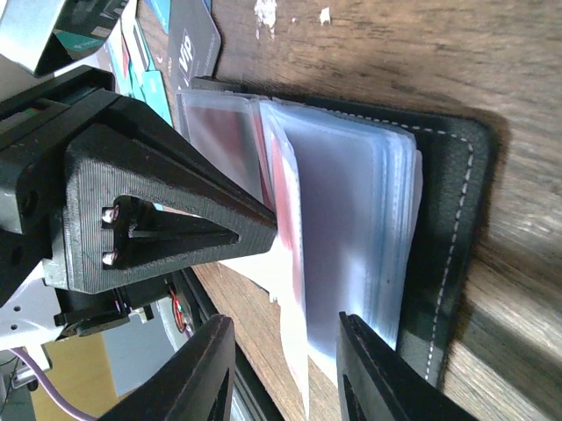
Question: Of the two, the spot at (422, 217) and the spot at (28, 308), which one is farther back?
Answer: the spot at (28, 308)

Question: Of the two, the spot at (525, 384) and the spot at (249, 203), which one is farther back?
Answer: the spot at (249, 203)

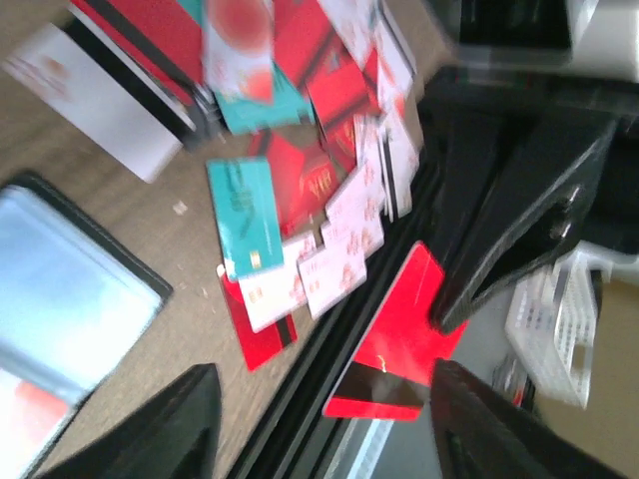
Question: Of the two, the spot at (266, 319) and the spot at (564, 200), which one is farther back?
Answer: the spot at (266, 319)

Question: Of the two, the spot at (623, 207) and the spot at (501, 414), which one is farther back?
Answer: the spot at (623, 207)

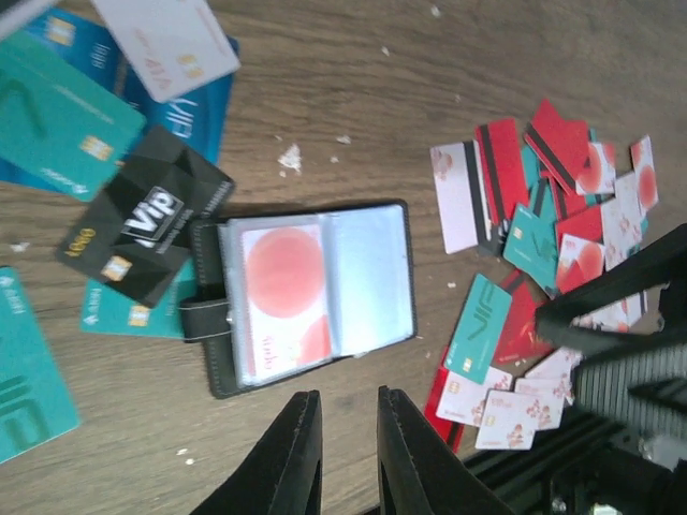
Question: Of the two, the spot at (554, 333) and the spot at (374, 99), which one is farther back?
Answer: the spot at (374, 99)

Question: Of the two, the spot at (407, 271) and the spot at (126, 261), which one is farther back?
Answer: the spot at (407, 271)

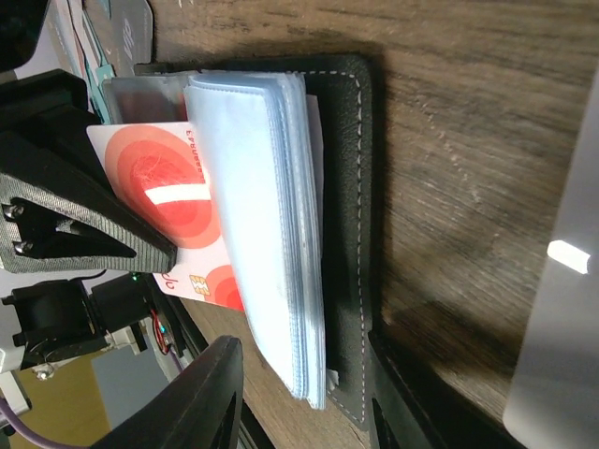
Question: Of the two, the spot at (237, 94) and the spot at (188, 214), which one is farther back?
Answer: the spot at (188, 214)

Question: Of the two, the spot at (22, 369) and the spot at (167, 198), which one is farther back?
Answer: the spot at (22, 369)

